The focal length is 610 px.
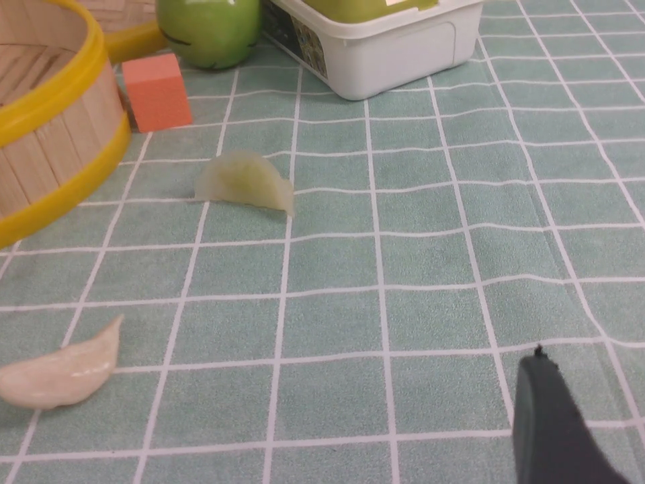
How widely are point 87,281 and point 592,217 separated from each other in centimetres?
26.9

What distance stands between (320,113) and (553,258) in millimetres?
196

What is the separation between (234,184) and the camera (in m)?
0.35

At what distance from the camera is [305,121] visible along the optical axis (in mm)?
420

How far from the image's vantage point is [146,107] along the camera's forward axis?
410mm

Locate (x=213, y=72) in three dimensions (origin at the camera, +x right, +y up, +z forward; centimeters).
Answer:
(-8.3, 13.1, 48.1)

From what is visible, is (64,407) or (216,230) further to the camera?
(216,230)

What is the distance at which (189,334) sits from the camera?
286 mm

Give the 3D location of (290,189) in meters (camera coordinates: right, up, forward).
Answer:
(-0.018, 0.030, 0.356)

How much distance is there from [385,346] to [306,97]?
23.3 cm

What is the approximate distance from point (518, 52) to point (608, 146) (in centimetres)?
13.9

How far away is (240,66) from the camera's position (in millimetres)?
486

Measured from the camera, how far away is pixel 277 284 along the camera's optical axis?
0.31m

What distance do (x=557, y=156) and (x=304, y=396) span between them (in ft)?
0.74

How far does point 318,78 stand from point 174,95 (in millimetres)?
112

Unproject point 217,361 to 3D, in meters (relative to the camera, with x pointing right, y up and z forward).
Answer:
(-0.046, -0.053, 0.273)

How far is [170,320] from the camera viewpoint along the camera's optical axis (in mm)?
293

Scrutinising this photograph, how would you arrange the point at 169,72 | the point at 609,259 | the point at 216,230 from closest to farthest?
the point at 609,259, the point at 216,230, the point at 169,72

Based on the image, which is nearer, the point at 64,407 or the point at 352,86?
the point at 64,407

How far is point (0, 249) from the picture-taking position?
34.1cm

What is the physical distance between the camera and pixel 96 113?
14.51 inches

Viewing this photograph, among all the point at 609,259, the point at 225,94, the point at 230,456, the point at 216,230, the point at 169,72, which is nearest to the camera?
the point at 230,456

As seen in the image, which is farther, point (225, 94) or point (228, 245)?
point (225, 94)
